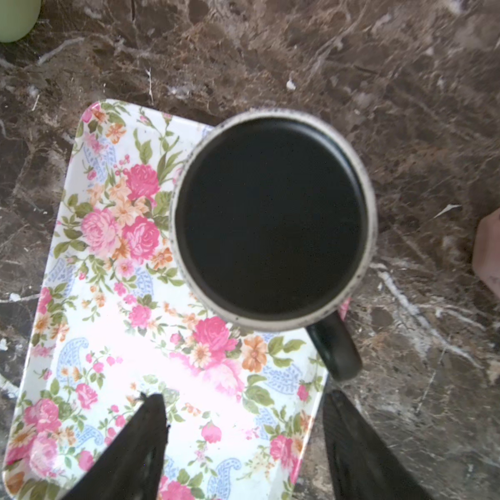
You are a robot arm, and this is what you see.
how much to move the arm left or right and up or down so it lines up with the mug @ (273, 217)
0.012 m right; 0.048 m up.
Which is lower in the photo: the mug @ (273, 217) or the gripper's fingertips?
The gripper's fingertips.
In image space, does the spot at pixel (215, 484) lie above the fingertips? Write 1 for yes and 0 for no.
0.
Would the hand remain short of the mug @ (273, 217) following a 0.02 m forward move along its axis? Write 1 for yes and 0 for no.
1
